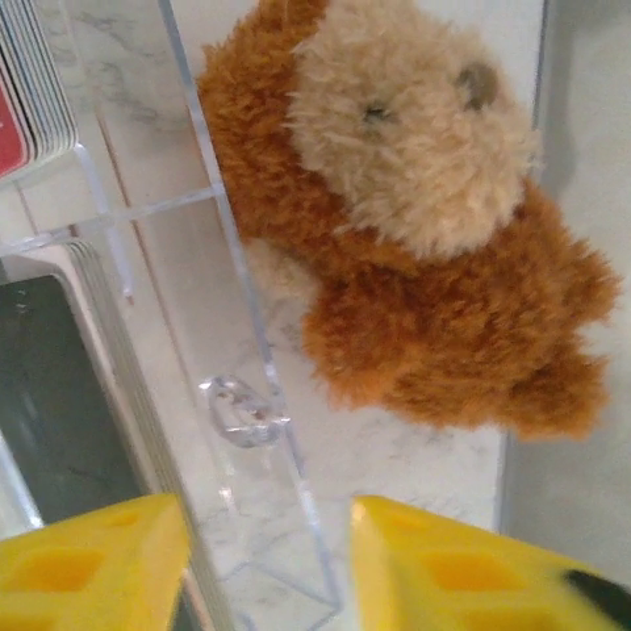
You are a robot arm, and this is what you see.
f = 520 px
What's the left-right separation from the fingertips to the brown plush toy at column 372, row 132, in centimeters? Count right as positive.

2.9

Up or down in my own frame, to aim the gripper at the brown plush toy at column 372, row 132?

up

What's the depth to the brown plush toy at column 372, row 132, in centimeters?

13.8

